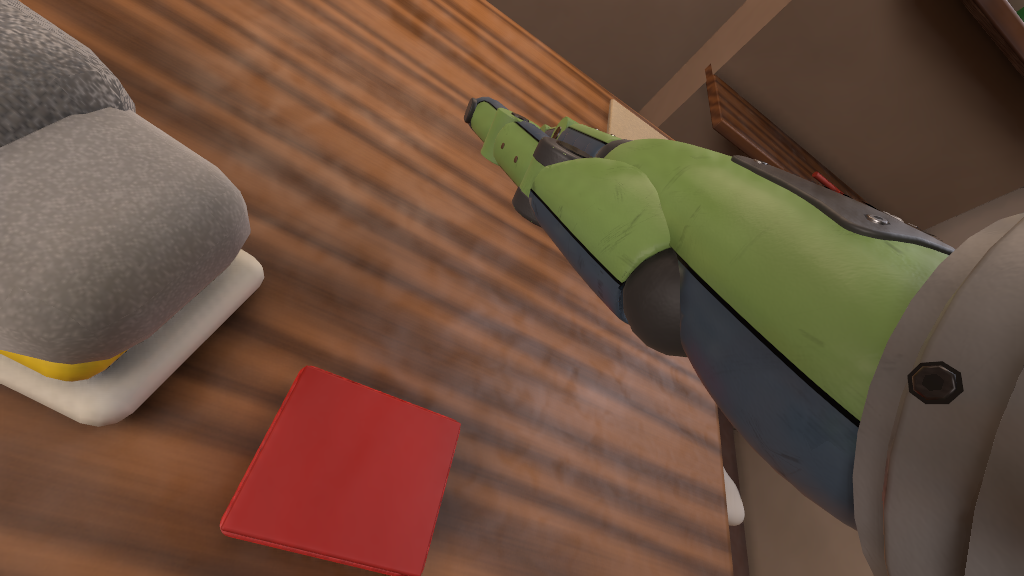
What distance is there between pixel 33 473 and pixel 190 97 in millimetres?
331

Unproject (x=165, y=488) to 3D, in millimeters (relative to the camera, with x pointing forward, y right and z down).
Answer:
(281, -227, 131)

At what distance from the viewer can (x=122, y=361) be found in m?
0.271

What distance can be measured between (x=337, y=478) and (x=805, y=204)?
1.001 feet

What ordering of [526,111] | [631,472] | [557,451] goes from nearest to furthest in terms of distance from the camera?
[557,451] < [631,472] < [526,111]

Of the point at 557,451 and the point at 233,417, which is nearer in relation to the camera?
the point at 233,417

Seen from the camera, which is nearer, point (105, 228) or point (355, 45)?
point (105, 228)

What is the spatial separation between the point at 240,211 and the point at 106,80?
0.087m

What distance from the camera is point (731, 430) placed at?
1754 mm

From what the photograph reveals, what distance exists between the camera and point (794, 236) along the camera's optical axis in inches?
2.44

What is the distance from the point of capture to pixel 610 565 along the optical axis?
0.415 metres

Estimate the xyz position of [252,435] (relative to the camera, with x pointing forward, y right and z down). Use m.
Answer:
(0.317, -0.192, 0.109)

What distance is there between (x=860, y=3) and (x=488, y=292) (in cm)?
115.0

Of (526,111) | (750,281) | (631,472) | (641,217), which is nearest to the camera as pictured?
(750,281)

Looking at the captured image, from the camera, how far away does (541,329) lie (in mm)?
503

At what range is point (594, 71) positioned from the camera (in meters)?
1.517

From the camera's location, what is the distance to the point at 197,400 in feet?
1.016

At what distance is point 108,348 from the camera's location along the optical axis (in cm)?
20.1

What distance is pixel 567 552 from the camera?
399 millimetres

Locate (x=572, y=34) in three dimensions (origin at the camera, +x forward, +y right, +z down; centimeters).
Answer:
(143.5, 20.2, -84.8)

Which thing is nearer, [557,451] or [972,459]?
[972,459]

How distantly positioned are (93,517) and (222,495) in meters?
0.065

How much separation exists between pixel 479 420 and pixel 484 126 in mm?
316
